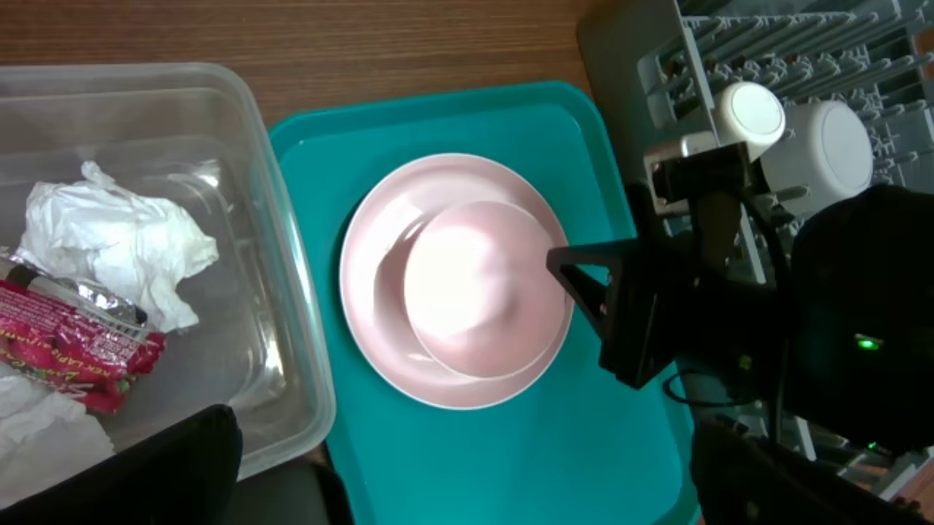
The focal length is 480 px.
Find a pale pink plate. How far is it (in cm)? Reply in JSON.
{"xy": [485, 293], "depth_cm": 36.7}
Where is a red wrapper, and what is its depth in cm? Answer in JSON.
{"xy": [69, 347], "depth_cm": 22.8}
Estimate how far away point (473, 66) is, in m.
0.400
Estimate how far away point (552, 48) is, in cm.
43.9
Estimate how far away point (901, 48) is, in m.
0.519
